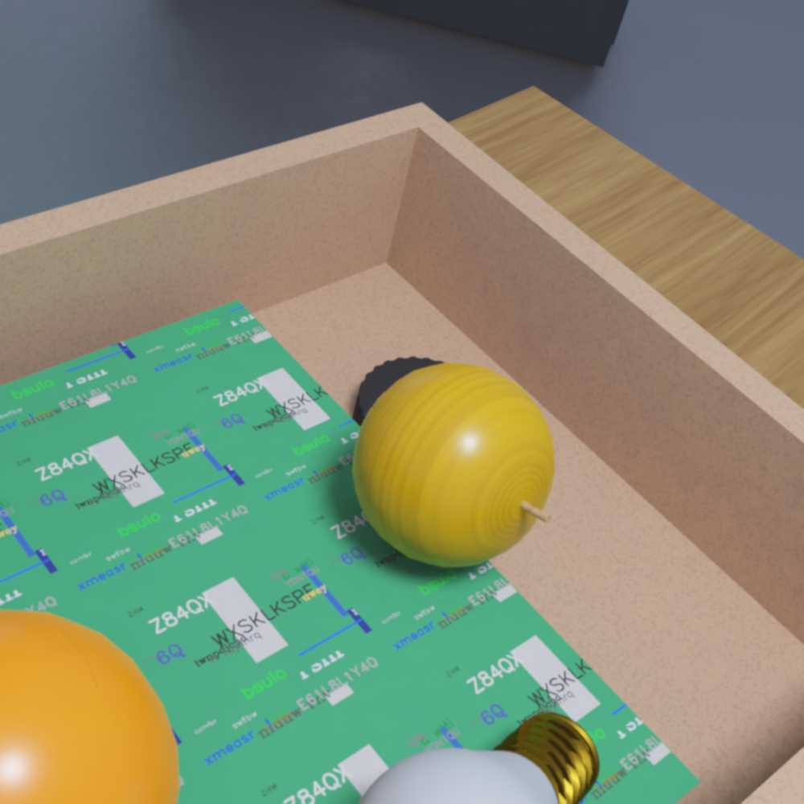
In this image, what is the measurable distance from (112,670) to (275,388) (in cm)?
18.0

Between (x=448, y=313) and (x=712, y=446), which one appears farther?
(x=448, y=313)

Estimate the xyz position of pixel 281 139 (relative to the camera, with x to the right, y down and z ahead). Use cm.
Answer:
(-16.7, -36.4, 169.9)

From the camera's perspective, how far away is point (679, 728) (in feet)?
1.340

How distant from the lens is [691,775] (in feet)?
1.178

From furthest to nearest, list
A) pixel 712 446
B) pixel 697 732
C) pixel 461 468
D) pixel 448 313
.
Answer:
pixel 448 313 > pixel 712 446 > pixel 697 732 > pixel 461 468

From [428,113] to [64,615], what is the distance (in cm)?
26.4

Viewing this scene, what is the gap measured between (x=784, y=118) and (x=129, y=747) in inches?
77.70

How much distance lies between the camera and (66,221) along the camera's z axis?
1.372 feet

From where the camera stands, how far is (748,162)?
1.903 m

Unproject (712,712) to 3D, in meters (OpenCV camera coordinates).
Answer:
(0.105, 0.105, 0.416)

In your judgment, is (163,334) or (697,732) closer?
(697,732)

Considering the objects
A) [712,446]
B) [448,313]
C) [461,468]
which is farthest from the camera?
[448,313]

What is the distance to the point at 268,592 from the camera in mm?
376

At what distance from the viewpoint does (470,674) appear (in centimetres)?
36.9

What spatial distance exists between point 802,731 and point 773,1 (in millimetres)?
2201

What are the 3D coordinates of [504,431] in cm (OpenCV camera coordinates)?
(3.0, 0.9, 35.8)

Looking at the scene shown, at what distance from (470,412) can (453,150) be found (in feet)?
0.571

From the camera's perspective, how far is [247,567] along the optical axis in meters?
0.381

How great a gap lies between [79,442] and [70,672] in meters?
0.153

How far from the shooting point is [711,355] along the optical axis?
435 millimetres

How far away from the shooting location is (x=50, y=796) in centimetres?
24.4

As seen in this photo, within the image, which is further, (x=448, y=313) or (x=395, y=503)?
(x=448, y=313)
